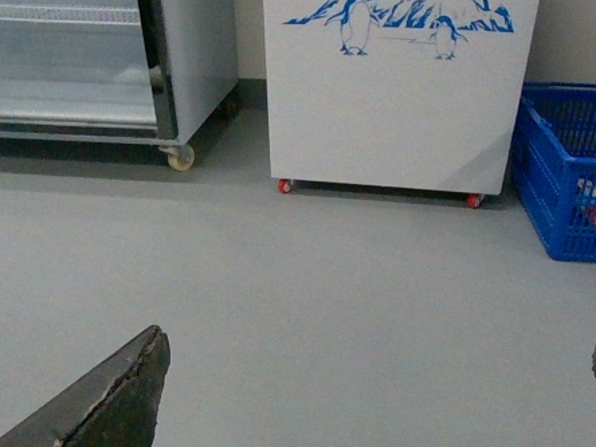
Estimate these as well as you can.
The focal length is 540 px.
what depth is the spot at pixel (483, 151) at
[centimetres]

113.8 centimetres.

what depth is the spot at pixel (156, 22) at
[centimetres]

104.8 centimetres.

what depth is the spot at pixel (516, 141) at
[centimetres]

116.2 centimetres.

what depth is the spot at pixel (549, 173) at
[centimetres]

100.8 centimetres.

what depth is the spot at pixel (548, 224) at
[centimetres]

101.1 centimetres.

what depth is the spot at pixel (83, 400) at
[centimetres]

7.8 centimetres.

